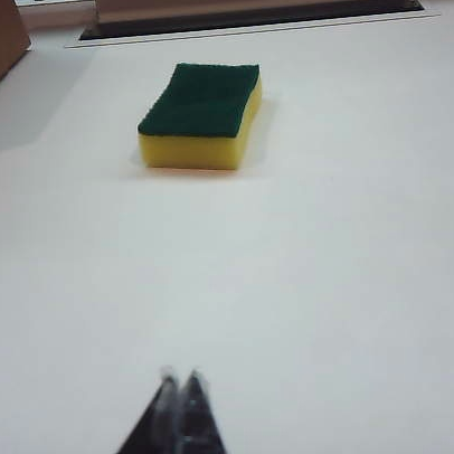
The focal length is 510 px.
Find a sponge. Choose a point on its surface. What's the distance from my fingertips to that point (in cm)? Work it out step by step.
Where the fingertips would meet: at (184, 382), depth: about 9.6 cm
Sponge: at (197, 124), depth: about 34.7 cm
Forward = object depth - fingertip depth = 34.7 - 9.6 = 25.1 cm
Right of the fingertips: about -1.5 cm
Down from the fingertips: about -7.8 cm
Straight-line distance = sqrt(forward^2 + right^2 + down^2) = sqrt(25.1^2 + (-1.5)^2 + (-7.8)^2) = 26.3 cm
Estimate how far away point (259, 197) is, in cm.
32.3
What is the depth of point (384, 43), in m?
0.49
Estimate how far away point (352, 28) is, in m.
0.53
